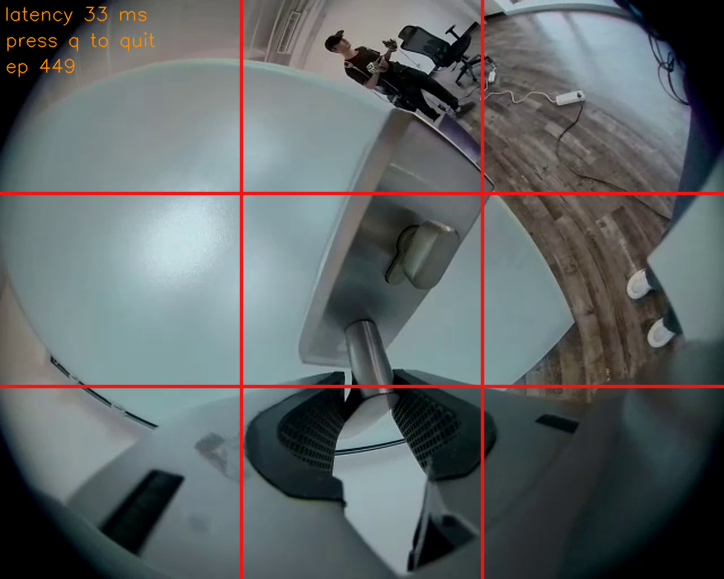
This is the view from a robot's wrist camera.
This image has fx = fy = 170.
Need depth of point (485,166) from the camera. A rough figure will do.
Looks like 1043 mm.
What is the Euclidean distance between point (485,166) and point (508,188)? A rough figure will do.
Approximately 348 mm.
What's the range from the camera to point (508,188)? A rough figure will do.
869 mm.
